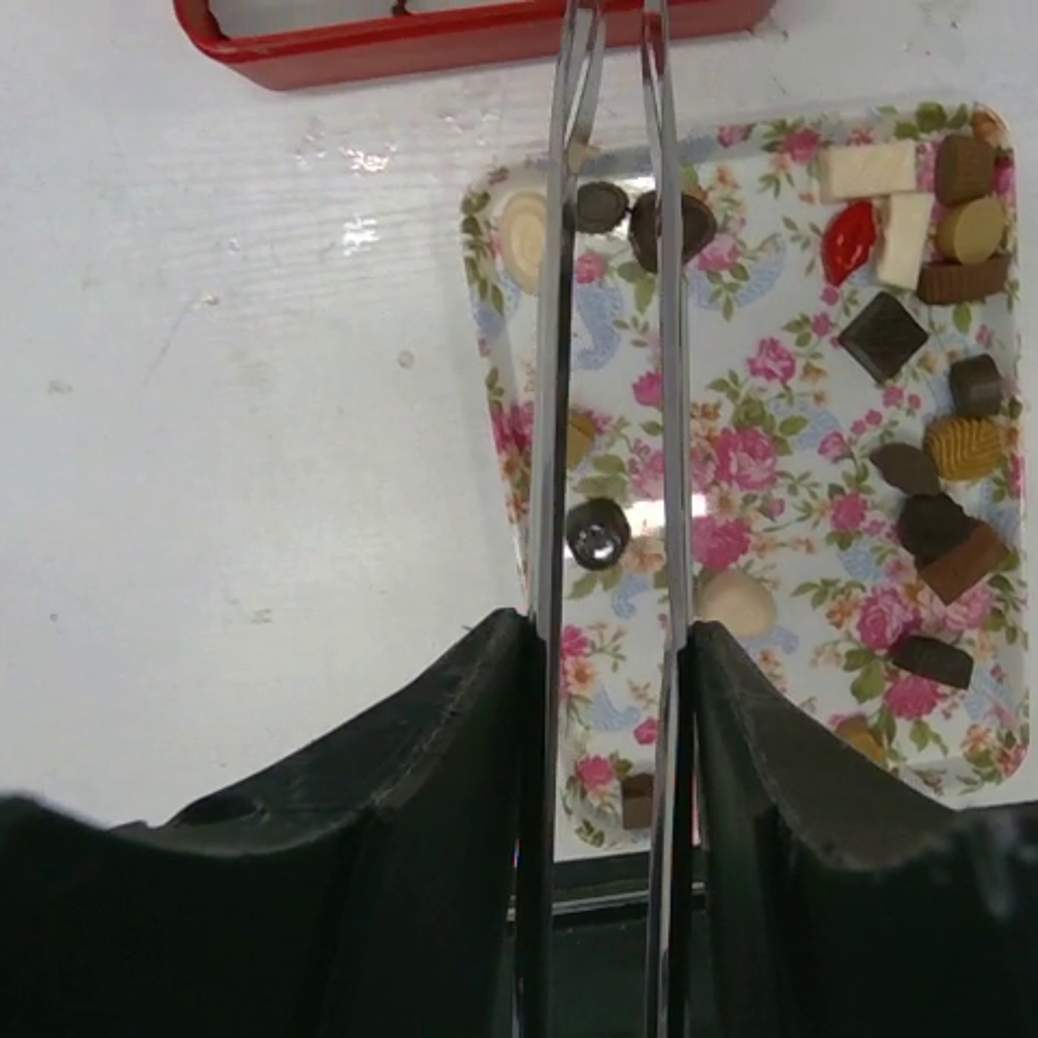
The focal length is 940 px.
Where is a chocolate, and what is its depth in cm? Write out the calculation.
Position in the image: (597, 535)
Opposite edges: (584, 502), (611, 565)
Apparent span = √((611 - 584)² + (565 - 502)²) = 69 px
Real span ≈ 2.9 cm
Depth = focal length × real span / apparent span = 940 × 2.9 / 69 = 39.5 cm
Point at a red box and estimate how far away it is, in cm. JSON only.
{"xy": [375, 48], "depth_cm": 30.5}
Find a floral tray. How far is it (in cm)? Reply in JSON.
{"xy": [796, 507], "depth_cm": 39.9}
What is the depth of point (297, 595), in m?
0.399
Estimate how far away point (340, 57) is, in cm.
30.7
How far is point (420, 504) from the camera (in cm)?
39.2
